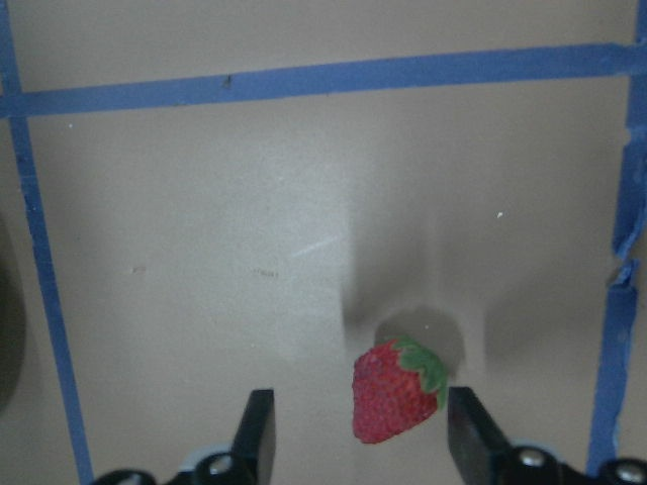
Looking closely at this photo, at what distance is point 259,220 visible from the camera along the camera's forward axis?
18.5cm

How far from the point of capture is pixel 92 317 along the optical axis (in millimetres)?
218

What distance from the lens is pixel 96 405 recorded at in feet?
0.76

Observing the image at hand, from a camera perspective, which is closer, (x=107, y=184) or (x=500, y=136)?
(x=500, y=136)

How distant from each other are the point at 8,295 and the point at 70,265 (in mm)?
43

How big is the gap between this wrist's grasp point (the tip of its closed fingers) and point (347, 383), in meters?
0.03

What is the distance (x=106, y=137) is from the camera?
7.59 inches

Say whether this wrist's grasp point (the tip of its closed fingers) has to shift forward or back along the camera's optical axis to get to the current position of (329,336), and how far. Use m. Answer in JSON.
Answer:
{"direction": "forward", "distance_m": 0.029}

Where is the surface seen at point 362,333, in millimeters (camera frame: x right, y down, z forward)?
(15, 36, 186)

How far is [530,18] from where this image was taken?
0.476ft

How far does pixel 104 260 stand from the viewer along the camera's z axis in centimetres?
20.8

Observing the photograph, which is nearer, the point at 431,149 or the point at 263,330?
the point at 431,149

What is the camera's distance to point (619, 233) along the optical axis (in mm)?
154

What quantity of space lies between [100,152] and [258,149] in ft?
0.23

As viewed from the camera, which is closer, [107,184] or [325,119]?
[325,119]

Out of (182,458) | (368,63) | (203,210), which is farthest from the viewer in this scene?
(182,458)

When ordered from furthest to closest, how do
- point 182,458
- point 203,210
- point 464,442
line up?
point 182,458, point 203,210, point 464,442

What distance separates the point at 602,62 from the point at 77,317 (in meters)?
0.23

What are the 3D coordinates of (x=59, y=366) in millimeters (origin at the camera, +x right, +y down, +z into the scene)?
(-131, 60, 230)

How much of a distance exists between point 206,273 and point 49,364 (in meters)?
0.10

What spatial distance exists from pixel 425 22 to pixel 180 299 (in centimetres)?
14.4

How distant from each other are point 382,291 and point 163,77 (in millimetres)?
118

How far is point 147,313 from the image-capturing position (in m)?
0.21

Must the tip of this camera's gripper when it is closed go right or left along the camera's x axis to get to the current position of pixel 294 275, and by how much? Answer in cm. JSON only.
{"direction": "left", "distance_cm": 2.4}

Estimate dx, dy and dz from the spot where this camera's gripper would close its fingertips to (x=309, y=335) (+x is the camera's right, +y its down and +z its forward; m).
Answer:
(-0.018, -0.020, 0.031)

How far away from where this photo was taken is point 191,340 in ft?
0.68

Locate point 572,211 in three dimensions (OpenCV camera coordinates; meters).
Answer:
(0.082, -0.011, 0.156)
